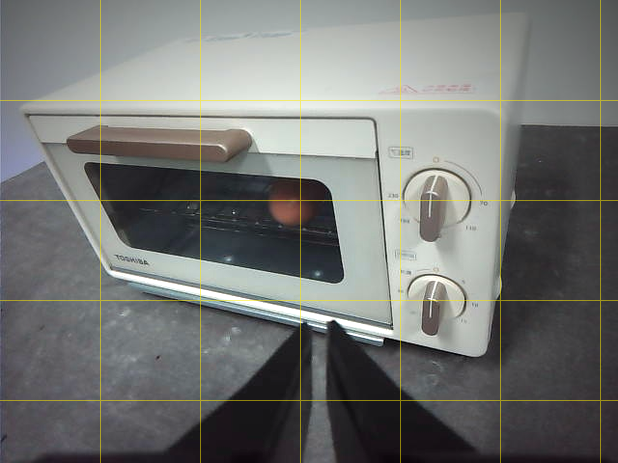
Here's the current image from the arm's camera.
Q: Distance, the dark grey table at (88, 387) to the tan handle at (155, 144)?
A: 22.6 cm
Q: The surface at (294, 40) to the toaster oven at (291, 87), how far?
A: 14.2 cm
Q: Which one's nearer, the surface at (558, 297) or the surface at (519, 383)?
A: The surface at (519, 383)
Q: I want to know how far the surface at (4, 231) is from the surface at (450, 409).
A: 63.7 cm
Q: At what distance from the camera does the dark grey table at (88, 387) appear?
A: 36.4 cm
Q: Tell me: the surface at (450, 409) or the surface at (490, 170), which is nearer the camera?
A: The surface at (490, 170)
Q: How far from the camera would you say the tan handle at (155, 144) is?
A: 26.8 cm
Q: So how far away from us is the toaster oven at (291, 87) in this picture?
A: 27.5 cm
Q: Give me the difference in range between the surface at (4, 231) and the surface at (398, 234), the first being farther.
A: 35.5 cm
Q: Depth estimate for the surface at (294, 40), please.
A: 39.2 cm
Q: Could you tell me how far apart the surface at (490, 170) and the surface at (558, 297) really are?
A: 21.0 cm
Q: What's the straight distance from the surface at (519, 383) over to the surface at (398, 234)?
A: 14.8 cm
